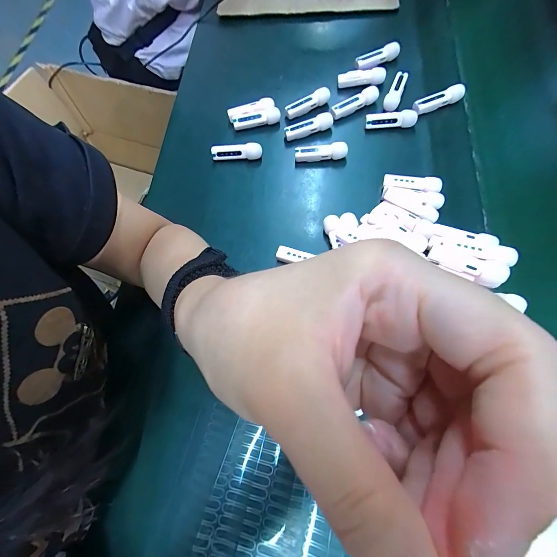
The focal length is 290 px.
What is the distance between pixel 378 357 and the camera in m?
0.086

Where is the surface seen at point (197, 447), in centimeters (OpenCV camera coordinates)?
(-7.5, 15.6, 26.6)

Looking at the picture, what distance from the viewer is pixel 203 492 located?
249 millimetres

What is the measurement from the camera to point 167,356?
0.906 feet

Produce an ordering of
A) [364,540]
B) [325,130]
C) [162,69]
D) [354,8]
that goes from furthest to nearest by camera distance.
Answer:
[162,69] → [354,8] → [325,130] → [364,540]

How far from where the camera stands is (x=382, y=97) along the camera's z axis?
392mm

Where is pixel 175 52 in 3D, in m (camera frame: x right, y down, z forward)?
(-0.206, -0.452, 0.578)

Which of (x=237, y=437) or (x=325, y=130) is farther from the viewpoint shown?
(x=325, y=130)

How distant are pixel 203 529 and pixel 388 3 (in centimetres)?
71.1

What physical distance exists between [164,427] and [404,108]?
45.4 cm

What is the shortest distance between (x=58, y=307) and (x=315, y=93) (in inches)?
15.13

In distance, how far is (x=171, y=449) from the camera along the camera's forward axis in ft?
0.867

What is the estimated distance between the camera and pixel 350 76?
1.303 feet

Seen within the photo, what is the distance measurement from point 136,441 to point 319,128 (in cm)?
41.2

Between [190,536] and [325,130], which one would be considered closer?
[190,536]

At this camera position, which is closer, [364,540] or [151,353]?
[364,540]

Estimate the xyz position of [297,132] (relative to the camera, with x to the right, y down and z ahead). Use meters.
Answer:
(0.025, -0.192, 0.379)

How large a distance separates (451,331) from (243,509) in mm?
267

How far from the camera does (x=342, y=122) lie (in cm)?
39.5

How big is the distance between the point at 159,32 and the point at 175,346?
66.5 cm

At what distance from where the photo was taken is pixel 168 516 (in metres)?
0.244

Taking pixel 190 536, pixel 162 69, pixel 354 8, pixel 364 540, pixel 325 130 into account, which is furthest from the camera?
pixel 162 69

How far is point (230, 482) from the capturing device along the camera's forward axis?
252mm
